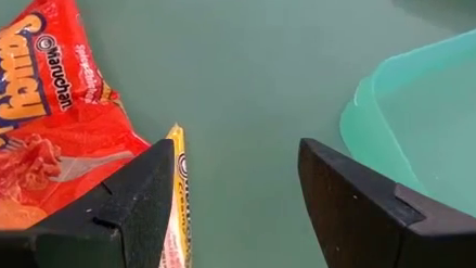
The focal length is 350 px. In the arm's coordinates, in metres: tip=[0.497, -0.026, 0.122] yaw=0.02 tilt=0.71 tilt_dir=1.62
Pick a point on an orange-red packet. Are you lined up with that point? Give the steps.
Orange-red packet: at (8, 143)
Spot straight below the gripper: (233, 195)
Gap right in the image ~ -0.108 m
Gap up in the image ~ 0.017 m
Image right, in the arm's axes = (cos(yaw), sin(yaw)) = (cos(0.02), sin(0.02)) = (1.000, 0.020)
Image up, in the arm's axes = (-sin(yaw), cos(yaw)) = (-0.020, 1.000)
Move = gap right * image right + gap up * image up = -0.108 * (1.000, 0.020) + 0.017 * (-0.020, 1.000) = (-0.108, 0.015) m
Goal = tip + move = (0.497, -0.026) + (-0.108, 0.015) = (0.389, -0.011) m
Length of the move = sqrt((-0.108)**2 + 0.015**2) = 0.109 m
Lined up (within 0.02 m)? 0.109 >= 0.02, so no
